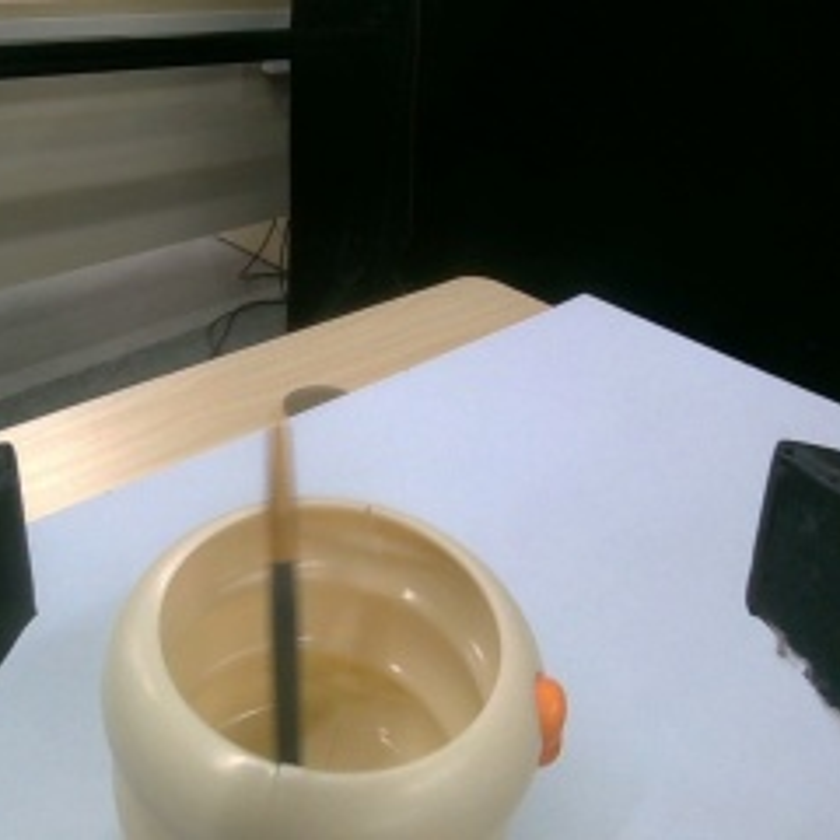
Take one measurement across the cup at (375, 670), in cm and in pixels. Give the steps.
Actual span ~ 9.4 cm
Endpoints: (106, 670), (540, 670)
Apparent span = 540 - 106 = 434 px
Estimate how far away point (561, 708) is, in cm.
16.7
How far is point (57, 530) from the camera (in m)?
0.327
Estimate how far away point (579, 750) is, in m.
0.259
